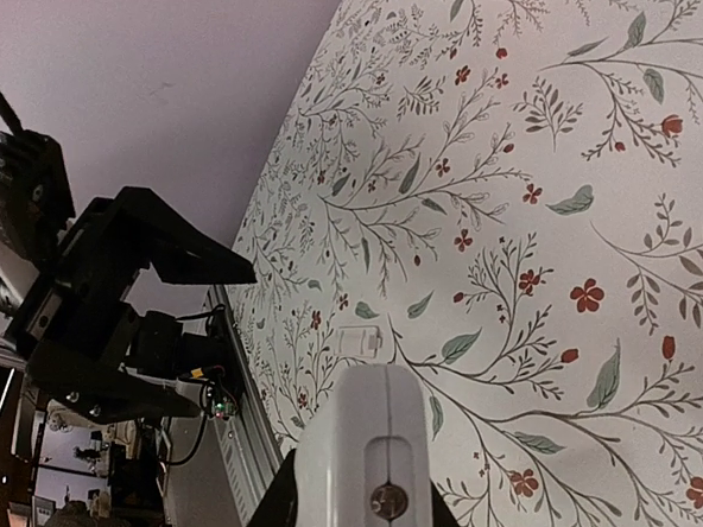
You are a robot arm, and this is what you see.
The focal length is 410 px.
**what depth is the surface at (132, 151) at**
587 millimeters or so.

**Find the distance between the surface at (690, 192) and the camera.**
Close to 133 millimeters.

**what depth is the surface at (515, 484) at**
The camera is 171 millimeters from the surface at (515, 484).

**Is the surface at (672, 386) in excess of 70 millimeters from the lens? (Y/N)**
Y.

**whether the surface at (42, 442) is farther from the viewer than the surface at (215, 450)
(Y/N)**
Y.

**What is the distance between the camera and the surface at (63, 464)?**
That's 2801 millimeters.

